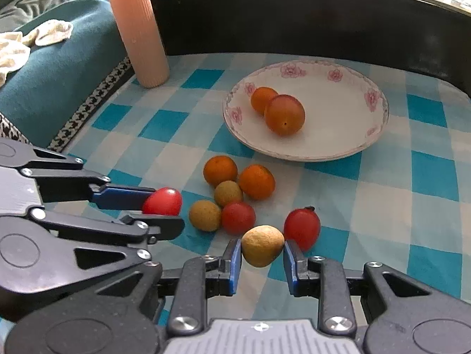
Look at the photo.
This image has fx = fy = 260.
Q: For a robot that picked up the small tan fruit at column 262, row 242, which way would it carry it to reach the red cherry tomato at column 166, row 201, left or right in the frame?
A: left
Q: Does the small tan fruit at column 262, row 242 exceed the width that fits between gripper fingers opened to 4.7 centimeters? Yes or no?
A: no
